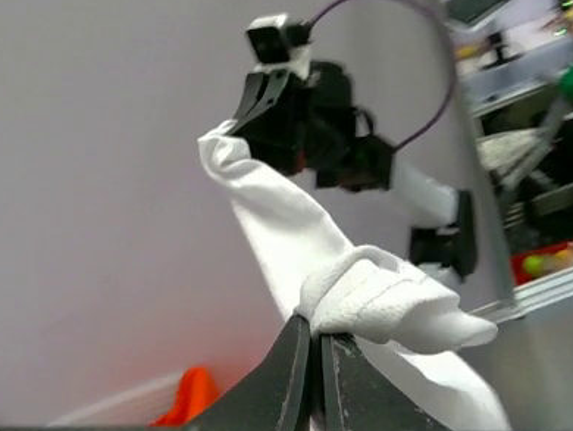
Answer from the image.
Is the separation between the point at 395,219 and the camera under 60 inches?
yes
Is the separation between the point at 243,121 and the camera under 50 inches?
yes
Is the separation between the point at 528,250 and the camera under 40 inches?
no
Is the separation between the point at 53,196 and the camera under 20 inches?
no
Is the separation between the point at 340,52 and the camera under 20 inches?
no
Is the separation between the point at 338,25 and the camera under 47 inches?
yes
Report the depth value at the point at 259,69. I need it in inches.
It's about 23.7 inches away.
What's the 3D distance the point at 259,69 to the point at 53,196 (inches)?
Roughly 20.8 inches in a straight line.
